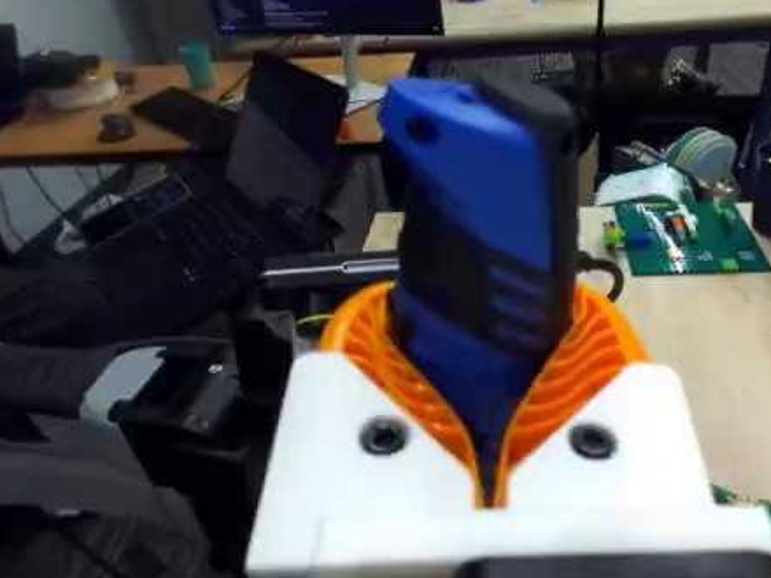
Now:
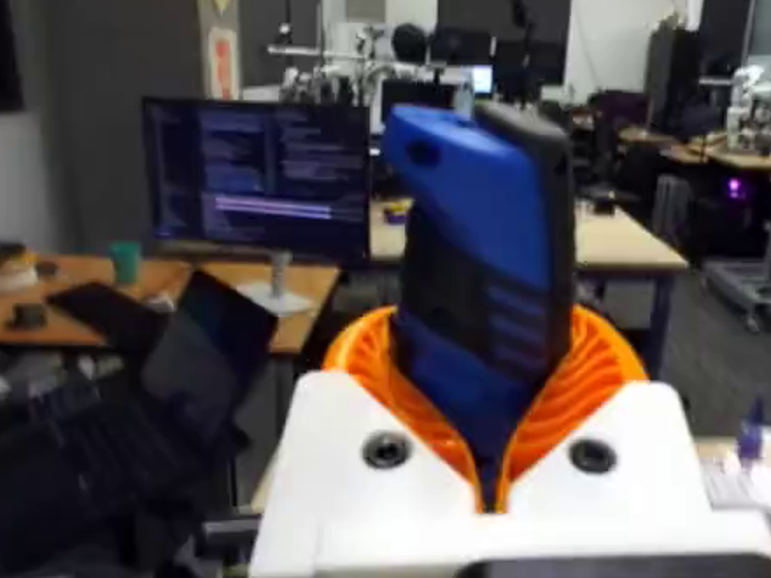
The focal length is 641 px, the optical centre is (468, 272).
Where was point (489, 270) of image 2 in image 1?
moved
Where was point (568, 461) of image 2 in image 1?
on the gripper
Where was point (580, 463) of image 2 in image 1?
on the gripper
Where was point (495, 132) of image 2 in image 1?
on the gripper
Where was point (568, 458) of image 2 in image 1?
on the gripper
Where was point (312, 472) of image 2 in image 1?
on the gripper
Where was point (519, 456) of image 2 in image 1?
on the gripper
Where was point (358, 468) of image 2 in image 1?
on the gripper
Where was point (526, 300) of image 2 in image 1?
moved
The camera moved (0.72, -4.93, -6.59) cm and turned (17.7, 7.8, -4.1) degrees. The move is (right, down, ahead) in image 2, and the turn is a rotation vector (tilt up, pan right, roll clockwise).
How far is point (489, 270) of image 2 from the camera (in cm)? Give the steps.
Match in image 1: it moved, so can't triangulate
Depth ≈ 15.1 cm
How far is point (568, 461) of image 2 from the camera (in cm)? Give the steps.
Match in image 1: it moves with the camera, so can't triangulate
Depth ≈ 11.9 cm
